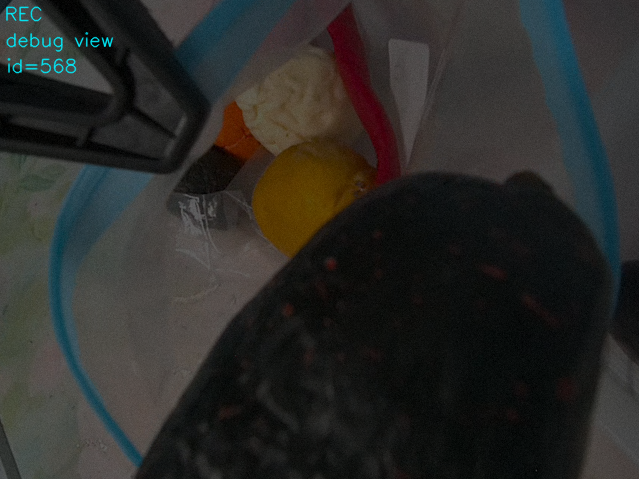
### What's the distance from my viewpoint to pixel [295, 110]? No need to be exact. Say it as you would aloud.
Twenty-nine centimetres.

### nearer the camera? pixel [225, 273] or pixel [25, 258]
Pixel [225, 273].

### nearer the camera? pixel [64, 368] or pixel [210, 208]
Pixel [210, 208].

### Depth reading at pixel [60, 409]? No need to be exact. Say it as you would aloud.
Thirty-nine centimetres.

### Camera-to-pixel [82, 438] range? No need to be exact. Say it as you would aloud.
Thirty-eight centimetres.

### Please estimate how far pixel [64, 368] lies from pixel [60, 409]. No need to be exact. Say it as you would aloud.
Three centimetres.

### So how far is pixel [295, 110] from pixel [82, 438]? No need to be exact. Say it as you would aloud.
Twenty-seven centimetres.

